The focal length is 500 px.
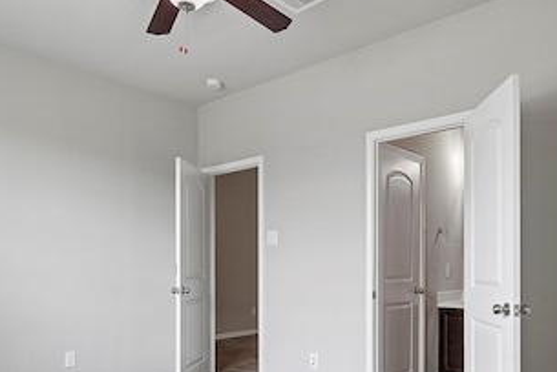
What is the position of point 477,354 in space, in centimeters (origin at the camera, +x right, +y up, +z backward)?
(115, -99, -276)

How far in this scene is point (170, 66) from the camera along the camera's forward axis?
4092 mm

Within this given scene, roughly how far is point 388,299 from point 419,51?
6.00 feet

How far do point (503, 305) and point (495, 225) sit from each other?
0.43m

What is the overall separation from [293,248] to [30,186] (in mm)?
2076

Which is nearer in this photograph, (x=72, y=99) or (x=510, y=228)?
(x=510, y=228)

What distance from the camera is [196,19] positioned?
3.34 meters

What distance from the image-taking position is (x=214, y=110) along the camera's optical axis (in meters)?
4.93

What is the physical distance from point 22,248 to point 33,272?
0.20m

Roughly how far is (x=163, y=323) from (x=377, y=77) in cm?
283

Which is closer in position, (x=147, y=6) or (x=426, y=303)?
(x=147, y=6)

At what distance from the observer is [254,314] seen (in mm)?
7343

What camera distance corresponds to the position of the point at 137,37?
3584 millimetres

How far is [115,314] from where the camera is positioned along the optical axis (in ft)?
13.7

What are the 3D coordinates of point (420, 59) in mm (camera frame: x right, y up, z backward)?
(959, 827, -3443)

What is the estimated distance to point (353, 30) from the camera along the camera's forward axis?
350 cm

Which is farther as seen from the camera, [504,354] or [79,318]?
[79,318]

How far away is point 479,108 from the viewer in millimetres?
2891

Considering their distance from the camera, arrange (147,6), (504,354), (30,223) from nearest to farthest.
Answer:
(504,354) → (147,6) → (30,223)

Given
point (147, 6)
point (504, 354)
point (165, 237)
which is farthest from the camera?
point (165, 237)

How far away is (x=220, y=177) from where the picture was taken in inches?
279

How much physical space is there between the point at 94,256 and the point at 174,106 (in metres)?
1.64

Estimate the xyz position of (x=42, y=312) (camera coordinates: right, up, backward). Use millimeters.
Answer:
(-1806, -991, -3741)
